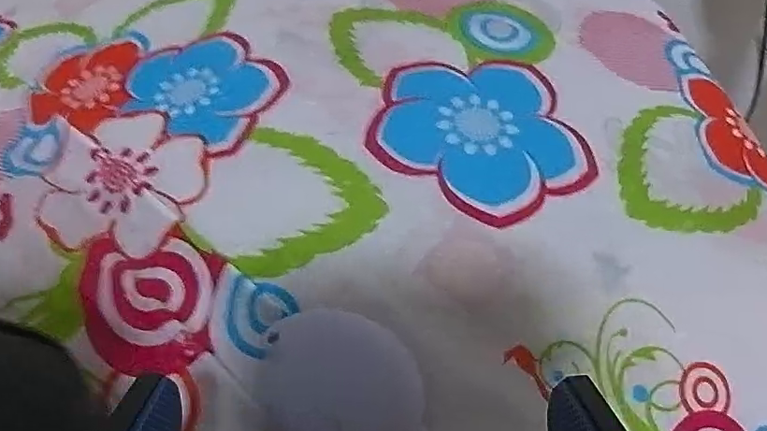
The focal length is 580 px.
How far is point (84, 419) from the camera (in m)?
0.130
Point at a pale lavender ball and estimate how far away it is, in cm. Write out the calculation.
Location: (340, 393)
Edge pixels: (261, 367), (423, 427)
Size in the image = sqrt((423 - 261)^2 + (427 - 367)^2) = 173 px
Physical size ≈ 4.4 cm
Depth = focal length * physical size / size in the image = 580 * 4.4 / 173 = 14.8 cm
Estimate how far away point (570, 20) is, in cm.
24.8
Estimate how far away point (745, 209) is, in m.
0.177
